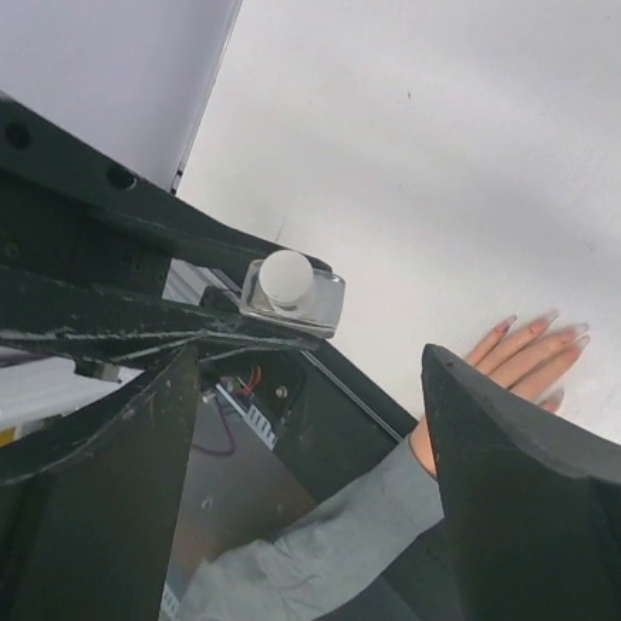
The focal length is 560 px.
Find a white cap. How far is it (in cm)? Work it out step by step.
Location: (287, 273)
Edges: (286, 250), (286, 307)
Size in pixels = 307 - 250 = 57 px
Physical size ≈ 1.8 cm
Distance from the camera = focal length × physical size / size in pixels = 560 × 1.8 / 57 = 17.7 cm
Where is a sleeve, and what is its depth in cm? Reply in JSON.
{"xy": [300, 577], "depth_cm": 58.5}
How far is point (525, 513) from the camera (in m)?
0.078
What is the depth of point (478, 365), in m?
0.493
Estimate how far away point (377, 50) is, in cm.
56.8
